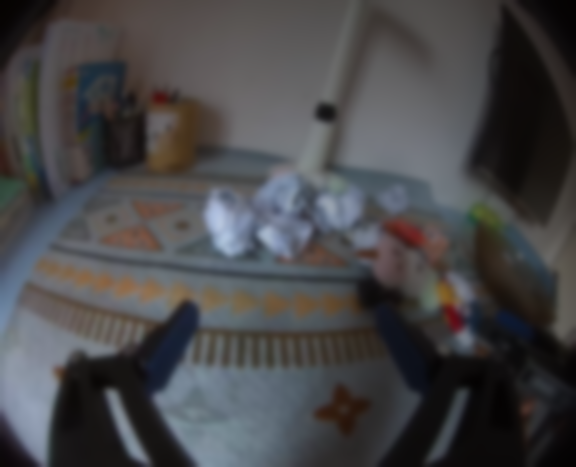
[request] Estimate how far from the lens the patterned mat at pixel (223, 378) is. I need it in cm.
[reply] 12.4
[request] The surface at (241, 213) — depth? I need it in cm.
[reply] 19.2
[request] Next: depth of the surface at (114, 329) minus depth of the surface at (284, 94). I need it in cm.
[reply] -22.5
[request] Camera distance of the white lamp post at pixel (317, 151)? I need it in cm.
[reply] 35.0
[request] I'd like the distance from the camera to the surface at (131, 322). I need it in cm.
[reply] 13.2
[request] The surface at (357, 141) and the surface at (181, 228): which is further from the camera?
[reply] surface at (357, 141)
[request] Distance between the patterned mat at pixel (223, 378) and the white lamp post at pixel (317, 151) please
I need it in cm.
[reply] 34.5
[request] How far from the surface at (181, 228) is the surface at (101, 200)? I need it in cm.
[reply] 15.4
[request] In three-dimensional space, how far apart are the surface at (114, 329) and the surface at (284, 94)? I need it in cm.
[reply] 42.5
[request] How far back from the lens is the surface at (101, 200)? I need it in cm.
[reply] 23.3
